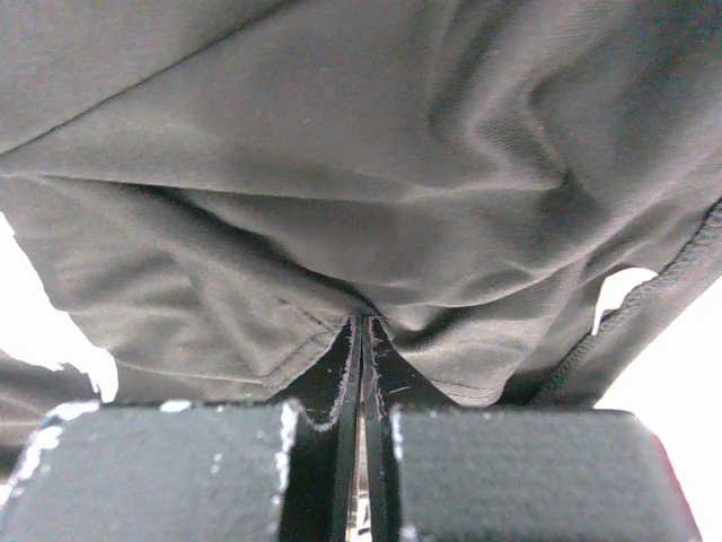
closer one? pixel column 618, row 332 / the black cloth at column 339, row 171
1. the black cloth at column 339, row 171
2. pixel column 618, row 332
1

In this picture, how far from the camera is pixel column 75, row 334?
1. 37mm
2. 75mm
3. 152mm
3

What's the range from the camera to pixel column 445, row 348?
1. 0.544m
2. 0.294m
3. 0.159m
3

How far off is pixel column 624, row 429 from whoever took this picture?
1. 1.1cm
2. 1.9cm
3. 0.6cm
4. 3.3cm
4

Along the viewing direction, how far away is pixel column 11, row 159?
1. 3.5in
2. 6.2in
1

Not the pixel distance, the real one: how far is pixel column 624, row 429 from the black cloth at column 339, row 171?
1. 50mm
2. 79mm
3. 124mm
2

